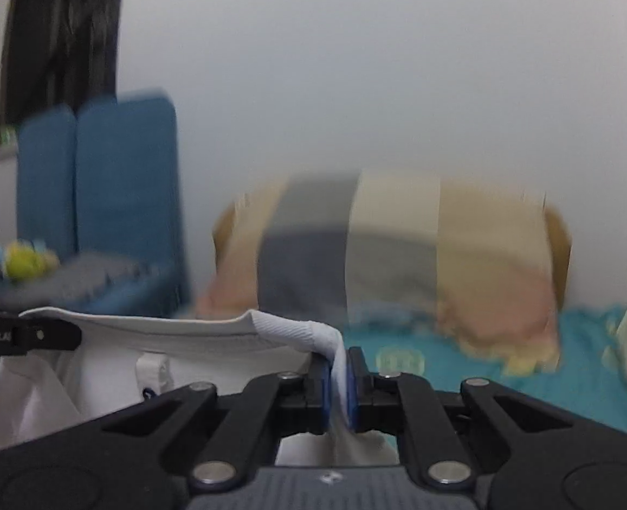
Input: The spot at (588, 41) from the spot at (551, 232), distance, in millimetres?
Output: I get 533 millimetres.
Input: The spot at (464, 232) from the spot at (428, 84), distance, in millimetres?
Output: I get 396 millimetres.
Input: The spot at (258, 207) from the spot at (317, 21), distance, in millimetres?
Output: I get 514 millimetres.
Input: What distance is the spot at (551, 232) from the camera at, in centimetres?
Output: 75.7 centimetres, roughly.
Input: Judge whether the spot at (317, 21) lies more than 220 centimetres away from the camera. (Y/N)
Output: N
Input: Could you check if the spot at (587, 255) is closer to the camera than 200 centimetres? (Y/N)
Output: Y
